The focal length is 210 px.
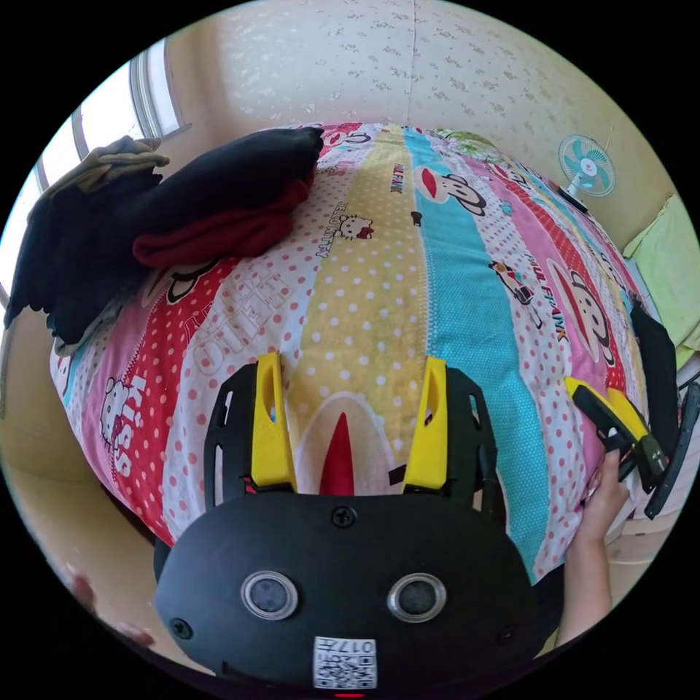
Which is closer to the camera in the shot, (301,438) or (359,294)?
(301,438)

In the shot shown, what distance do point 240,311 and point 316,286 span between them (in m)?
0.078

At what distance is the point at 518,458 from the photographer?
0.132 metres

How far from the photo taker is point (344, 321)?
0.177m

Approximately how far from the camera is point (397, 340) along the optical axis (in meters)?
0.173

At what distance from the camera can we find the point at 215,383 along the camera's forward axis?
0.148 metres

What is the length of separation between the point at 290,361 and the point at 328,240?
6.10 inches

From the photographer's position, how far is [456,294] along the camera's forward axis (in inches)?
7.80

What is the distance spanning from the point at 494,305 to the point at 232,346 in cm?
27.3

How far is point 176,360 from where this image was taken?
15.2cm

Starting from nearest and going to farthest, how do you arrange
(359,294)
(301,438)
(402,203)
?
(301,438)
(359,294)
(402,203)

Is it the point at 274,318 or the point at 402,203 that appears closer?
the point at 274,318

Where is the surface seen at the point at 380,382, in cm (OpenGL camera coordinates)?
(2.0, -2.0, -15.8)

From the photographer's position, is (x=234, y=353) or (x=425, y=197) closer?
(x=234, y=353)

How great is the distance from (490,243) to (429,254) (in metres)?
0.142

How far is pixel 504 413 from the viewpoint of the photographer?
0.150 metres

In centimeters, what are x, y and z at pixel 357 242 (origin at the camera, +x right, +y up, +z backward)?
(0.3, 13.4, -22.0)

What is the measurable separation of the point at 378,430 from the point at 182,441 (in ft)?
0.522

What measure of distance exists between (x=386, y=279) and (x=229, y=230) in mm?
190

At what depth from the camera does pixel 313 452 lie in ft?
0.438

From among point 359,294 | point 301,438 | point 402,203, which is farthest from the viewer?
point 402,203

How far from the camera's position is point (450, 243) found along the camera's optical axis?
237 mm

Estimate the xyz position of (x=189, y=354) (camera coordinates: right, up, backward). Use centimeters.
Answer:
(-15.3, 0.1, -15.5)
